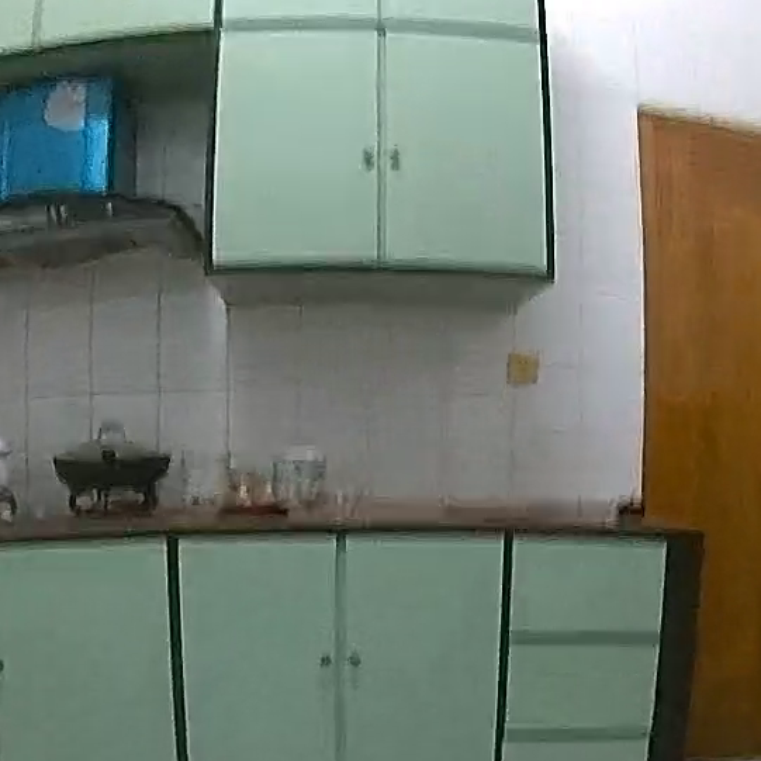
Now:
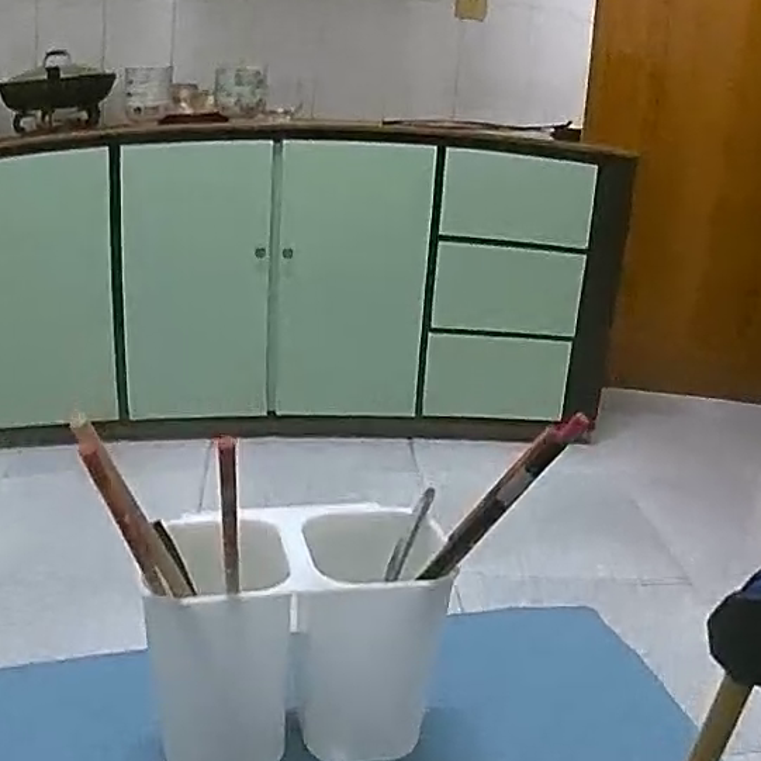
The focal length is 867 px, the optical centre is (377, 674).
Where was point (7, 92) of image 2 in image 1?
[62, 468]
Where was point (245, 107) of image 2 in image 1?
[304, 499]
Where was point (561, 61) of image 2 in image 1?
[615, 423]
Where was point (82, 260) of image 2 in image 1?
[141, 662]
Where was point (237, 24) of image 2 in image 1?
[291, 399]
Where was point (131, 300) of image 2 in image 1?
[193, 707]
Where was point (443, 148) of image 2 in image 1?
[509, 541]
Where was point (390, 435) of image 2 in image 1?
out of view
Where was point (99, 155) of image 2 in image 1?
[156, 550]
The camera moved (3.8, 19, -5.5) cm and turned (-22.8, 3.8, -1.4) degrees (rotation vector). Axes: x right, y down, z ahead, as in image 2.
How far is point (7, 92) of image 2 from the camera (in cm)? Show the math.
Same point in image 1: (62, 468)
Lens distortion: too large to triangulate
Depth by eye ≈ 164.1 cm
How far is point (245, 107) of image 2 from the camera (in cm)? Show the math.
Same point in image 1: (304, 499)
Lens distortion: too large to triangulate
Depth by eye ≈ 168.2 cm
